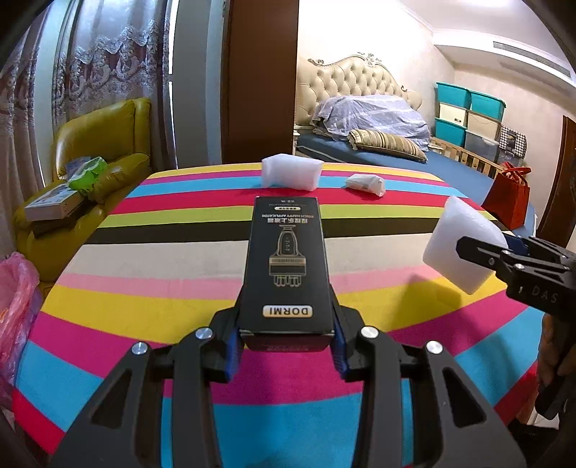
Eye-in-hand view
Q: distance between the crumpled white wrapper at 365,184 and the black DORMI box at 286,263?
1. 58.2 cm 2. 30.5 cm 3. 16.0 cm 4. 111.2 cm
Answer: 2. 30.5 cm
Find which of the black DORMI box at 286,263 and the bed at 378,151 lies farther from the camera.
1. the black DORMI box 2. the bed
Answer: 2. the bed
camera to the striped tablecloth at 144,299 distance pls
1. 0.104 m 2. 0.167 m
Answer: 2. 0.167 m
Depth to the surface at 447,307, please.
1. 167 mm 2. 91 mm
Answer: 1. 167 mm
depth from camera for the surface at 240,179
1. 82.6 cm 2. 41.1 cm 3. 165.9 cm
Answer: 2. 41.1 cm
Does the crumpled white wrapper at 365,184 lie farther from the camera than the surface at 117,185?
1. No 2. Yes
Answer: 1. No
